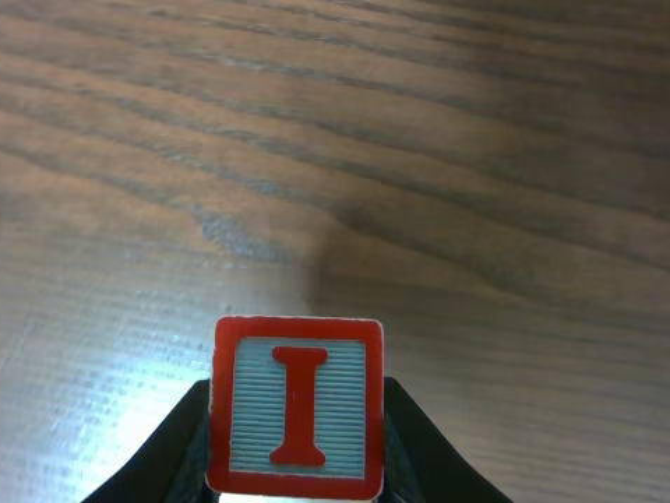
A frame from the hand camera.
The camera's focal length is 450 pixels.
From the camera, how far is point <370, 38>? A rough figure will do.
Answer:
About 15 centimetres
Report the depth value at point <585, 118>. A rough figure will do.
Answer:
About 15 centimetres
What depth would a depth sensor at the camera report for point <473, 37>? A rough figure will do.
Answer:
About 15 centimetres
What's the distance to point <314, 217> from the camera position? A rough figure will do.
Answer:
About 15 centimetres
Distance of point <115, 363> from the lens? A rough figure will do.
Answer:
About 15 centimetres
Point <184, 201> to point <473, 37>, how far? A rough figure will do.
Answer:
About 11 centimetres
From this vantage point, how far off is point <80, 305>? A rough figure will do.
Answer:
About 15 centimetres
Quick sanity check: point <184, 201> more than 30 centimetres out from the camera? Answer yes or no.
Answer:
No
